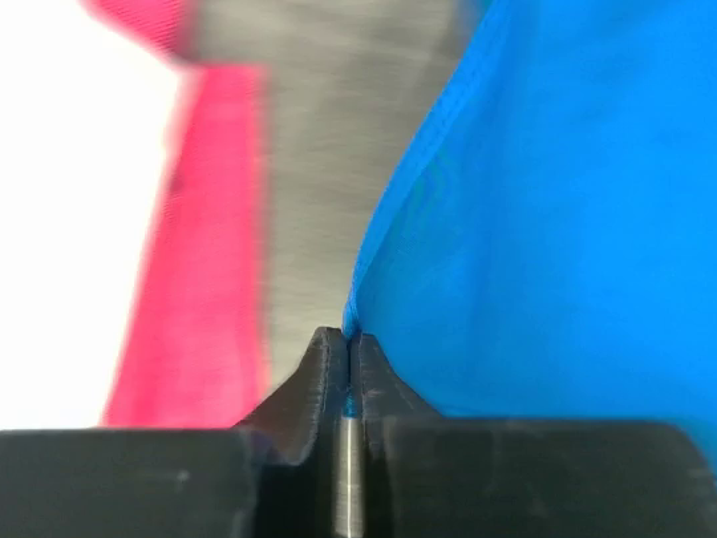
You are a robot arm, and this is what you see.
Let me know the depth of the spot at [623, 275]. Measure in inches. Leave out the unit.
8.5
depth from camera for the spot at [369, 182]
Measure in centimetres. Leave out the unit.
21.4
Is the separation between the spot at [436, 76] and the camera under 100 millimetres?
no
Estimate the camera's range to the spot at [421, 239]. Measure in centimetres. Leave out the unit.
21.9
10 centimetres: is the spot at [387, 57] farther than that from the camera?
yes
